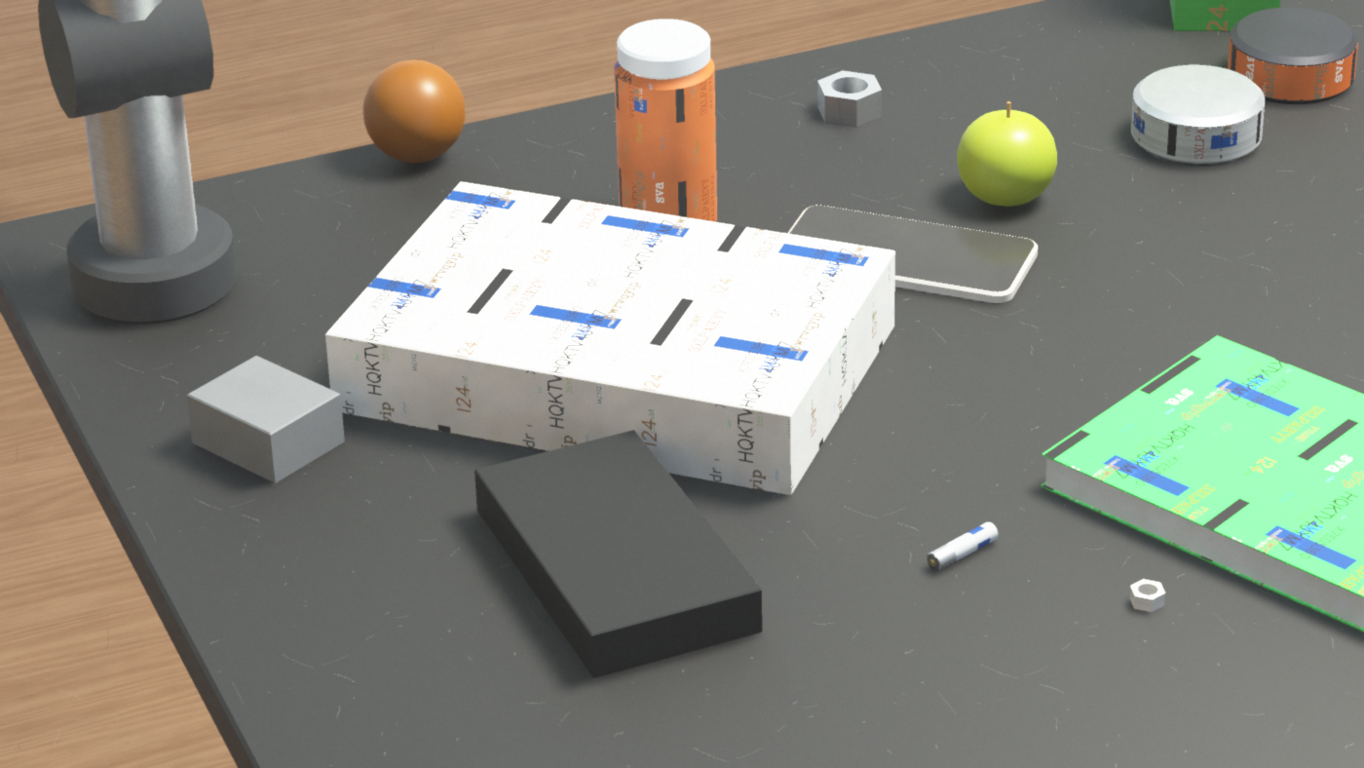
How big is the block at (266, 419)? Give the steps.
Physical span ≈ 8.3 cm
Edges: (198, 388), (331, 449)
Span in pixels = √((331 − 198)² + (449 − 388)²) = 146 px
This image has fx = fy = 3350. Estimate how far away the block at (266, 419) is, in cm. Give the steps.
Depth = focal length × physical span ÷ span in pixels = 3350 × 8.3 ÷ 146 = 190.4 cm
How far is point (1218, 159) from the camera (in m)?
2.163
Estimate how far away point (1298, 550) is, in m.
1.759
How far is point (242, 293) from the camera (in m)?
2.056
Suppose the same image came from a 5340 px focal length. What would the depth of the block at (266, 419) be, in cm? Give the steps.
Depth = focal length × physical span ÷ span in pixels = 5340 × 8.3 ÷ 146 = 303.6 cm
